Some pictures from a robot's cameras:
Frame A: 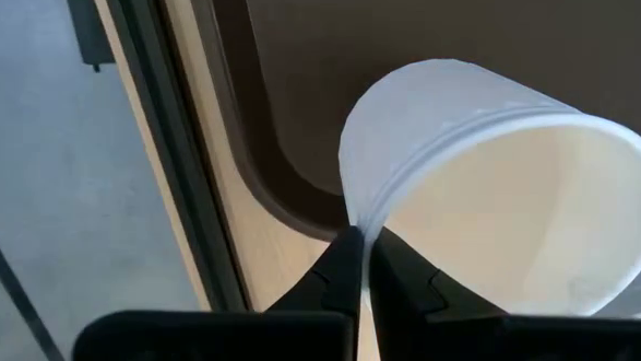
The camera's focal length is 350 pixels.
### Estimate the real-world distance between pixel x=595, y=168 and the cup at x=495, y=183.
Approx. 3.5 centimetres

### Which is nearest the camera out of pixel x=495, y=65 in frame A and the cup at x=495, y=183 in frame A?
The cup at x=495, y=183 in frame A

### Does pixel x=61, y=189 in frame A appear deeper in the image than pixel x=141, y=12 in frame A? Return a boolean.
True

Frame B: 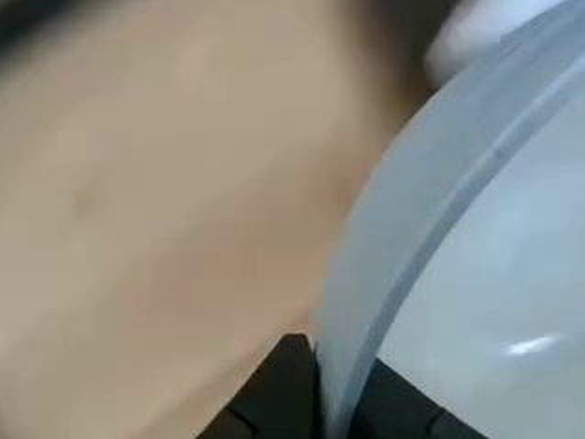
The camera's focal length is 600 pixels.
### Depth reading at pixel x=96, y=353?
Approx. 25.1 centimetres

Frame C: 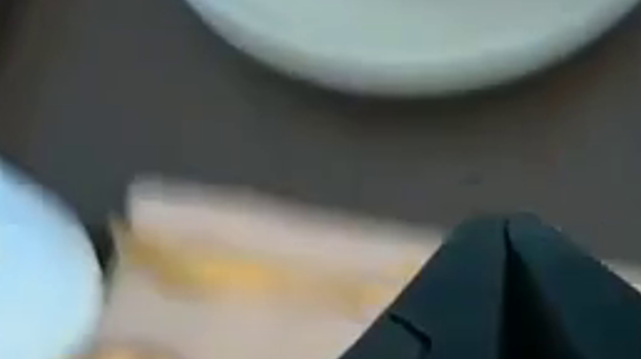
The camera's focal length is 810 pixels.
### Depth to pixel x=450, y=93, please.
Approx. 30.1 centimetres

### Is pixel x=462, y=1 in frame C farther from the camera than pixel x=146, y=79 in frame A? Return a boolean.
True

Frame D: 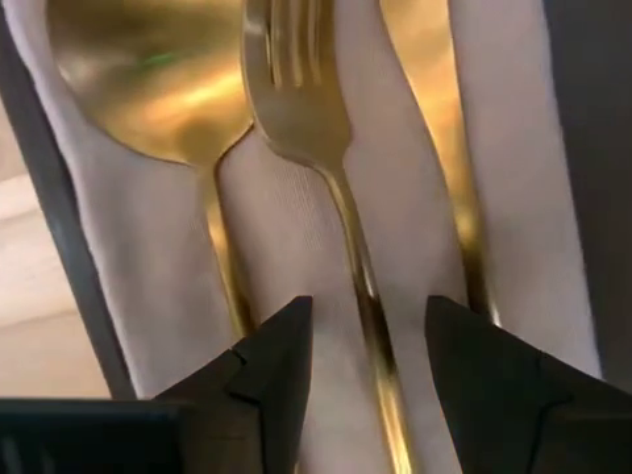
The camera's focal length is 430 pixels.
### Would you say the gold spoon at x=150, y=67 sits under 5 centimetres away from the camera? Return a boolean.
False

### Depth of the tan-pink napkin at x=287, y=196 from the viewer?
Approx. 11.1 centimetres

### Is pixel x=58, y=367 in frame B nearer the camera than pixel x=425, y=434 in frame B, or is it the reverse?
Pixel x=425, y=434 in frame B

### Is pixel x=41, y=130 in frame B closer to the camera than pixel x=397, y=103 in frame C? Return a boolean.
True

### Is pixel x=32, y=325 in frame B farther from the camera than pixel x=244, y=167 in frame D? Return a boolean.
True

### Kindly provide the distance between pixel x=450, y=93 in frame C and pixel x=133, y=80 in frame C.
Approx. 12.6 centimetres

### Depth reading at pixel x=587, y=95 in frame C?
Approx. 29.0 centimetres

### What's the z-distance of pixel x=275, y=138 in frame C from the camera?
Approx. 30.9 centimetres

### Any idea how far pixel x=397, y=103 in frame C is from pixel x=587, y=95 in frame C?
Approx. 7.1 centimetres

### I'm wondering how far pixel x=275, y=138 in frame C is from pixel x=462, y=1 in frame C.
Approx. 8.7 centimetres

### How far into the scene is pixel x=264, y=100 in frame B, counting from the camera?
Approx. 26.6 centimetres

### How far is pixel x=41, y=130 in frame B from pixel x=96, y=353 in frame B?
Approx. 9.9 centimetres

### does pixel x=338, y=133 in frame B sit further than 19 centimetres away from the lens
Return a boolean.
True

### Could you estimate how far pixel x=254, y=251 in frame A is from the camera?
Approx. 22.6 centimetres

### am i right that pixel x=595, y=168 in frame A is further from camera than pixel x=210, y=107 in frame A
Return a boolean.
False

